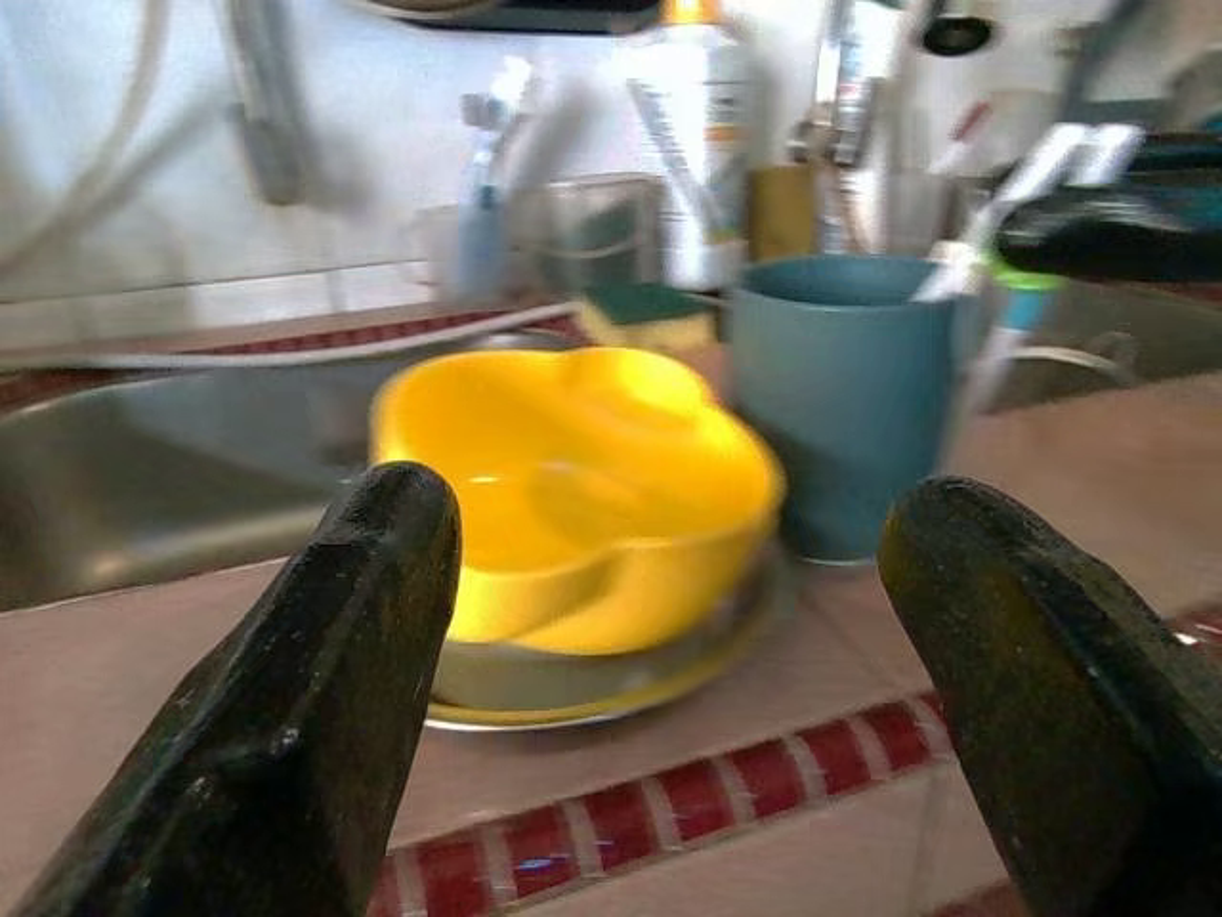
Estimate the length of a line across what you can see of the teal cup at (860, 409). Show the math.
True span ~ 6.8 cm
Edge pixels: (737, 409), (949, 409)
Apparent span = 949 - 737 = 212 px
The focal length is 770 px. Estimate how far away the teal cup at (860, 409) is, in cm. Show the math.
Distance from the camera = focal length * true span / apparent span = 770 * 6.8 / 212 = 24.7 cm
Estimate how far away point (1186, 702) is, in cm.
6.0
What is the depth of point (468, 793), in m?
0.194
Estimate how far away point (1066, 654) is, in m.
0.068
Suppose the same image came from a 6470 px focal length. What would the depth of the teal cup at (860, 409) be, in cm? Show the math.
Distance from the camera = focal length * true span / apparent span = 6470 * 6.8 / 212 = 207.5 cm
